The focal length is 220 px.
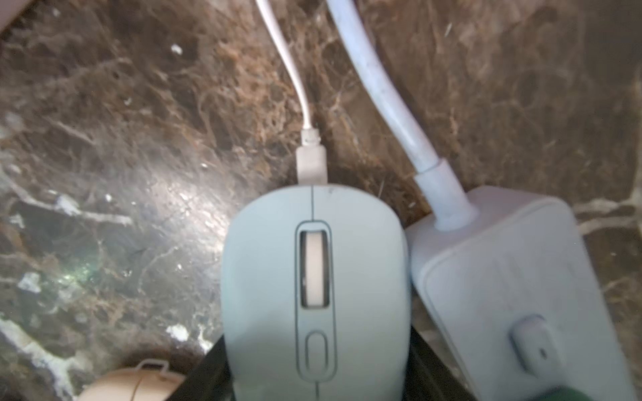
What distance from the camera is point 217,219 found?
0.288 ft

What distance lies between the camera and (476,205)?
0.230ft

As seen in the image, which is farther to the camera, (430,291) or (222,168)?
(222,168)

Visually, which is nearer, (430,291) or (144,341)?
(430,291)

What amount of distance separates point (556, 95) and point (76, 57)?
0.541ft

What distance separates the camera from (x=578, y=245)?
0.199ft

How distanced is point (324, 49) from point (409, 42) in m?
0.028

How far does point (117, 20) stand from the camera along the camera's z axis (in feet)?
0.240

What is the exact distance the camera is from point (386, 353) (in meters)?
0.062

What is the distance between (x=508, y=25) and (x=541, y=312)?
3.31 inches

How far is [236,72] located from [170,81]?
0.077ft

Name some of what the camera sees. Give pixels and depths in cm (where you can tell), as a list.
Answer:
- pale blue mouse [314, 288]
- plug [312, 166]: 7.7 cm
- pale blue socket box [503, 277]: 6.2 cm
- thin white cable [295, 79]

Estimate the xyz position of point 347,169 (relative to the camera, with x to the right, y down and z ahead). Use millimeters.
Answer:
(10, -10, 83)

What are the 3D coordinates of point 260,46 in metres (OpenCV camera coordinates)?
(-0.020, -0.047, 0.075)

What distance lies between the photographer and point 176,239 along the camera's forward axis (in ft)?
0.294

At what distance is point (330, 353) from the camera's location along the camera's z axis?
0.200ft

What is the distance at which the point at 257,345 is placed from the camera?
6.1 cm
